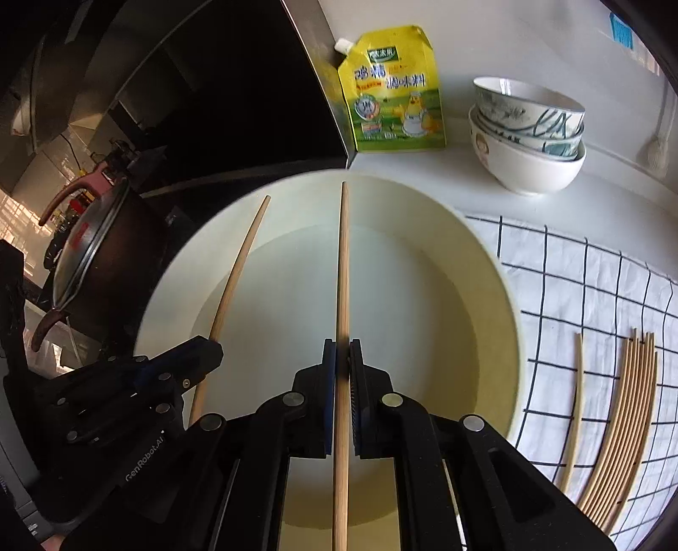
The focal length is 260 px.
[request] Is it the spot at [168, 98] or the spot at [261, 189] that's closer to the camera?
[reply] The spot at [261, 189]
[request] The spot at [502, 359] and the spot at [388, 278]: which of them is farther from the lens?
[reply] The spot at [388, 278]
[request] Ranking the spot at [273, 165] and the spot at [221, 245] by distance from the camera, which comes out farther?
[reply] The spot at [273, 165]
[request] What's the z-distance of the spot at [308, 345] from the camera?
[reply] Approx. 7.6 inches
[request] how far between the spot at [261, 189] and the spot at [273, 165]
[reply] Approx. 7.5 inches
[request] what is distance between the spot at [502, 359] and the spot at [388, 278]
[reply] Approx. 4.2 inches
